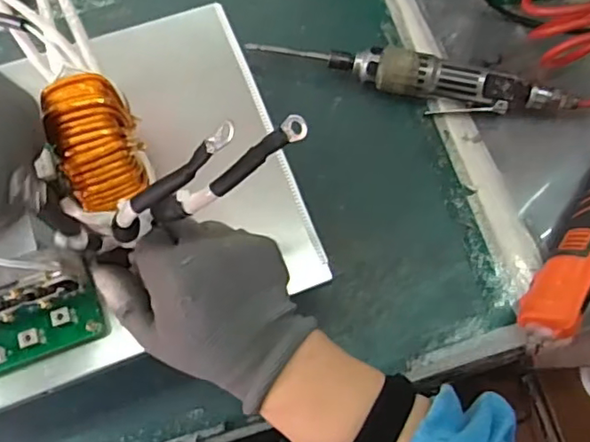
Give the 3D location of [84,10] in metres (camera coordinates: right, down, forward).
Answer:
(-0.214, -0.215, 0.592)

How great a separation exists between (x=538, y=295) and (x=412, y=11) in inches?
12.47

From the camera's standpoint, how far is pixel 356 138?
1.849 feet

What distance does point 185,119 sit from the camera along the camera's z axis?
1.501 ft

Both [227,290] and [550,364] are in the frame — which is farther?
[550,364]

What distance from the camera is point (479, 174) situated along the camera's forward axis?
544 mm

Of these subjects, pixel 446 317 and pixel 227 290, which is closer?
pixel 227 290

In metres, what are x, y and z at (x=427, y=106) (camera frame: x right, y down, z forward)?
(0.132, -0.115, 0.569)

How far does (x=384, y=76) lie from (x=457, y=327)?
242 millimetres

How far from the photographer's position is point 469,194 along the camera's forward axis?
540 millimetres

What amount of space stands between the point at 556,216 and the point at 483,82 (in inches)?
5.61

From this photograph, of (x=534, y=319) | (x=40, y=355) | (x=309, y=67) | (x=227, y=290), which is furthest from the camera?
(x=309, y=67)

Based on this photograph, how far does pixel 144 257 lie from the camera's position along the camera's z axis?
0.35 m

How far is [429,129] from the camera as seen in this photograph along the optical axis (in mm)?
563

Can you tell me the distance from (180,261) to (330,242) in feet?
0.74

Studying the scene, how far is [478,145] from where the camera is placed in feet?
1.82

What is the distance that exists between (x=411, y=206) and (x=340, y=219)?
6.8 cm

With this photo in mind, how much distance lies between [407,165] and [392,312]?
143mm

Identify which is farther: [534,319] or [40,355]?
[534,319]

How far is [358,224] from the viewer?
539 millimetres

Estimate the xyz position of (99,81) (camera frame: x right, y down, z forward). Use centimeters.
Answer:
(-11.8, -8.4, 35.0)

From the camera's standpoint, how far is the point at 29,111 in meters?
0.31

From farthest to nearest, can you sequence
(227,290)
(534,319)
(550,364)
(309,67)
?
(550,364) > (309,67) > (534,319) > (227,290)
